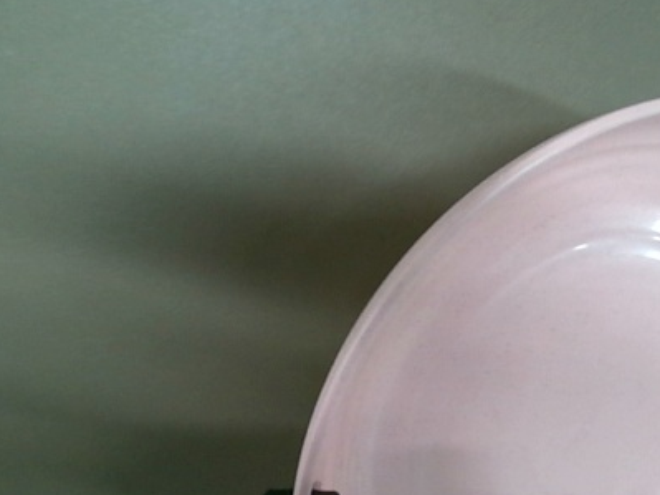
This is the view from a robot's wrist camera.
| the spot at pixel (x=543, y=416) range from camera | 7.2 in. |
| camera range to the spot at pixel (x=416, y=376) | 6.6 in. |
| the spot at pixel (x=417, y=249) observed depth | 5.3 in. |
